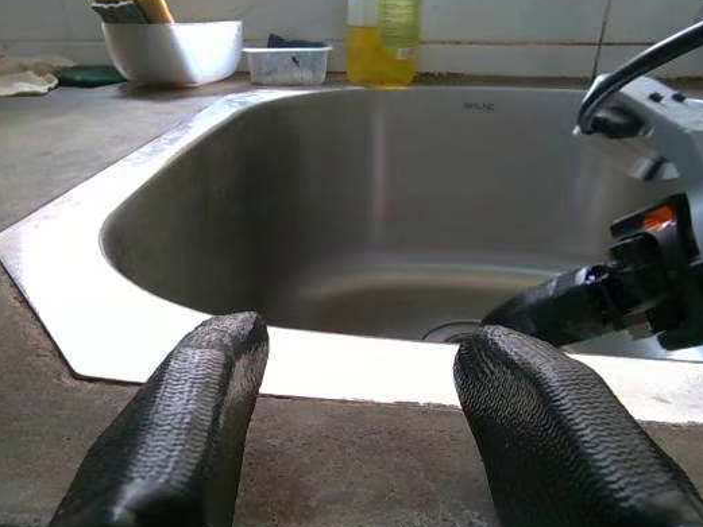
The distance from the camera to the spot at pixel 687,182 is 20.4 centimetres.
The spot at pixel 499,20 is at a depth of 55.1 centimetres.
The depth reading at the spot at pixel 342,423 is 10.7 centimetres.
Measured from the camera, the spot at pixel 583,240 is 54.1 centimetres away.
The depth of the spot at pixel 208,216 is 33.6 centimetres.
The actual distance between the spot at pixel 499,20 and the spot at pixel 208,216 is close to 37.8 centimetres.
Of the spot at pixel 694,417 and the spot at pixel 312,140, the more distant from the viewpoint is the spot at pixel 312,140.
